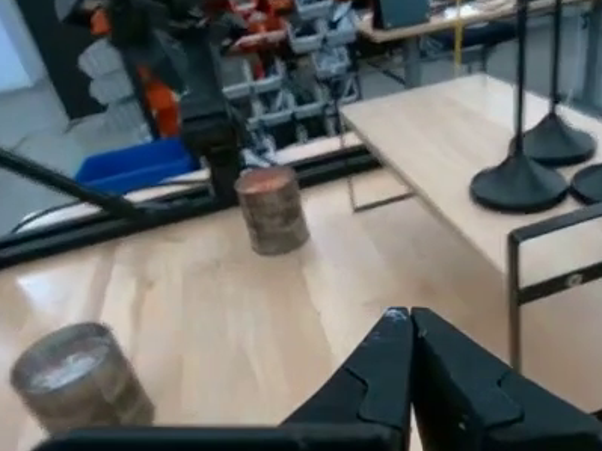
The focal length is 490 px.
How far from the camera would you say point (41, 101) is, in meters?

4.755m

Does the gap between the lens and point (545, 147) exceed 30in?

No

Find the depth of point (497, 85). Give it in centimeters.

55.7cm

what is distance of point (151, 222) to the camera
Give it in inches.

29.9in

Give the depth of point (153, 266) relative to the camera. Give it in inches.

26.2in

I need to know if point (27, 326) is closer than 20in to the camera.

No

